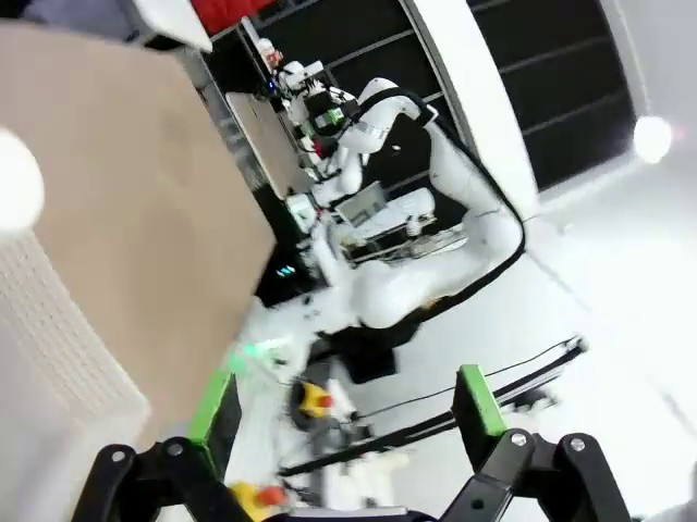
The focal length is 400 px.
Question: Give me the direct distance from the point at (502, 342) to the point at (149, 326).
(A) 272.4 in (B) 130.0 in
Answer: B

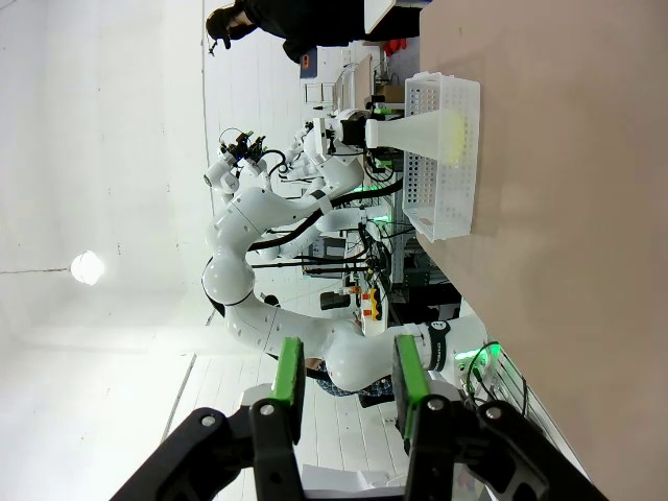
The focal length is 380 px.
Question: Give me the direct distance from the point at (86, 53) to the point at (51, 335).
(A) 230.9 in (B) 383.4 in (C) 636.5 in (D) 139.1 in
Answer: D

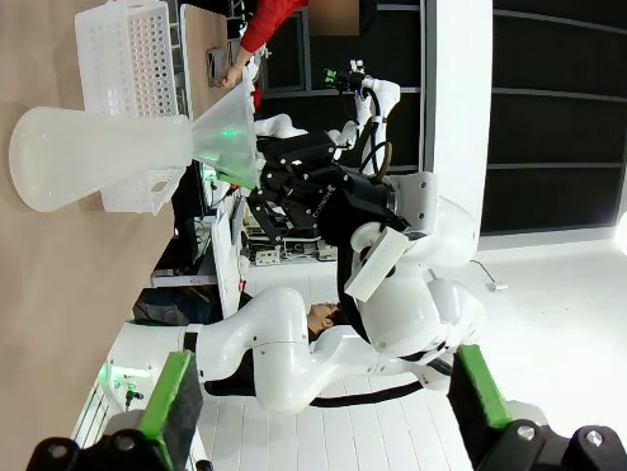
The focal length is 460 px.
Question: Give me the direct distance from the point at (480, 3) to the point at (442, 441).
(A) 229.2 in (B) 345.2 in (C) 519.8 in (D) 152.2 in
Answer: D

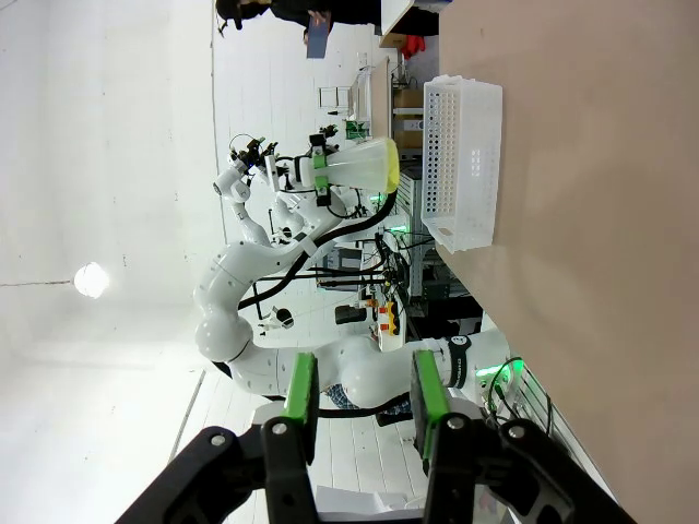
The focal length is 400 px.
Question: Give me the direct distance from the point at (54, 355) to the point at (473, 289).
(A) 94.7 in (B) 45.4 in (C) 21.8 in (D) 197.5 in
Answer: D

